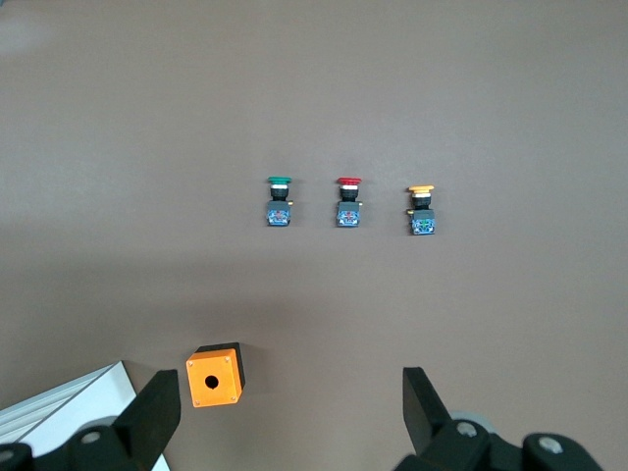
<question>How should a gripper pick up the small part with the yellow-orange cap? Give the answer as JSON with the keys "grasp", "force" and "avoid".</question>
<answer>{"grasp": "close the fingers on the sides of the body", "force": "gentle", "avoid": "pressing down on the cap"}</answer>
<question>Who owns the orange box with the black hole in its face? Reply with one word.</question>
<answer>Unknown</answer>
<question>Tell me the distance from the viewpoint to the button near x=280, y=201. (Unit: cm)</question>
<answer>60.6 cm</answer>
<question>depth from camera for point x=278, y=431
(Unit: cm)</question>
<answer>66.3 cm</answer>
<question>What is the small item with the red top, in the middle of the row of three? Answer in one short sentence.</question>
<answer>It looks like a push button switch with a red cap.</answer>
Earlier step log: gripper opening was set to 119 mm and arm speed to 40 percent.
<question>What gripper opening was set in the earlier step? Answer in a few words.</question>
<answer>It was 119 mm.</answer>
